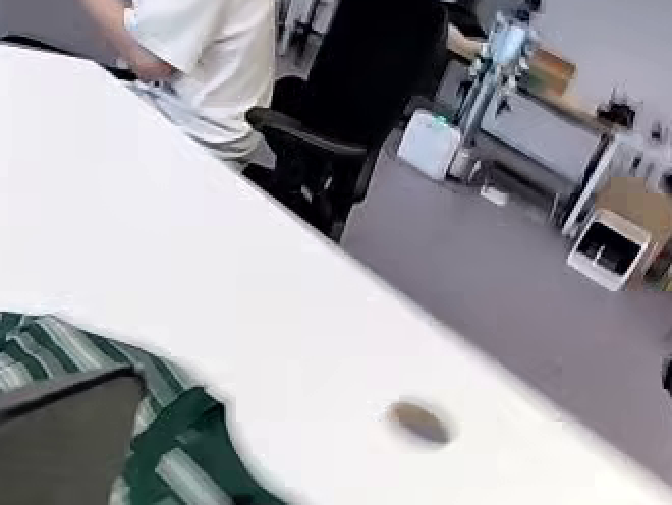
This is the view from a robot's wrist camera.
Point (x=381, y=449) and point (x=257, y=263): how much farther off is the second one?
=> About 15.6 cm.
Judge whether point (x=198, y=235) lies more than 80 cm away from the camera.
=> No.
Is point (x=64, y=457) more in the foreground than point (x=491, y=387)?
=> Yes.
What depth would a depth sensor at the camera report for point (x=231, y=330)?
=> About 44.9 cm.
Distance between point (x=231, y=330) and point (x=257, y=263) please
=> About 10.7 cm.
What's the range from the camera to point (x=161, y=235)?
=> About 53.8 cm.
